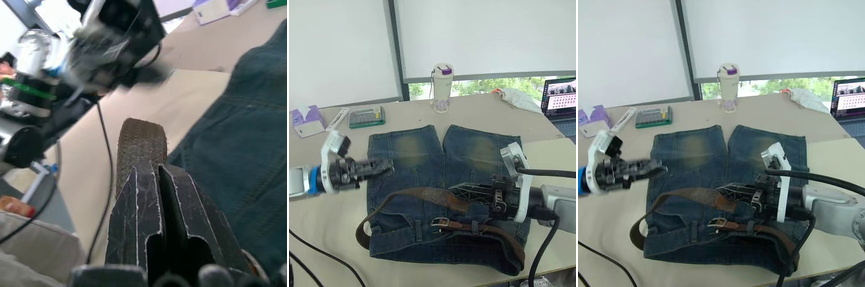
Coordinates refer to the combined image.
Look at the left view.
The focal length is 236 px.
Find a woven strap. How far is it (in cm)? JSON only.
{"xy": [141, 140], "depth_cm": 12.9}
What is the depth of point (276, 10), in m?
0.46
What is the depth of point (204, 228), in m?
0.06
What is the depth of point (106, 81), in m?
0.28
